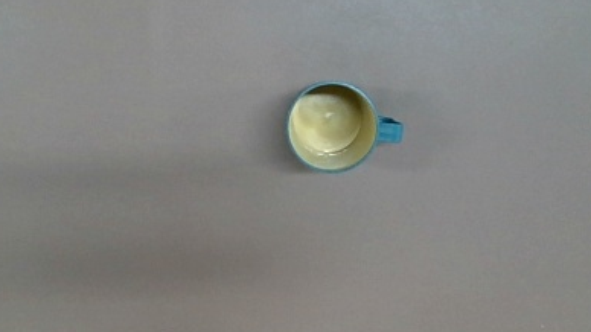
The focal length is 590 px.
[request] will need to grip the cup seen at (337,125), how wide is it
[reply] About 92 mm
[request] Looking at this photo, what's the depth of the cup seen at (337,125)?
[reply] About 612 mm
